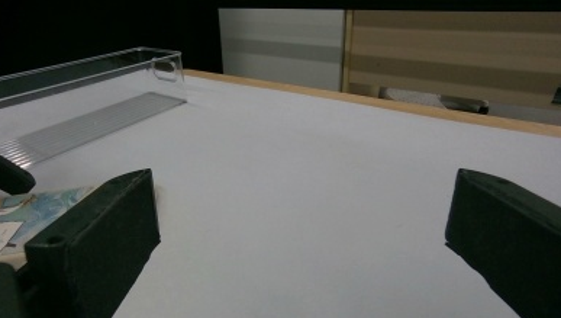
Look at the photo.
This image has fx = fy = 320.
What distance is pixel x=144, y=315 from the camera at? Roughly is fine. ~17 cm
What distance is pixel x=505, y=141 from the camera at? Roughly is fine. ~34 cm
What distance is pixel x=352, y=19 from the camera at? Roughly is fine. ~142 cm
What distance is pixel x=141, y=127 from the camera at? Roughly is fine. ~41 cm
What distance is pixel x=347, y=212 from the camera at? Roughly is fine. ~25 cm
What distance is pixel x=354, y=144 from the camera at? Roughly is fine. ~34 cm
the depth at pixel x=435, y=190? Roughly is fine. ~27 cm
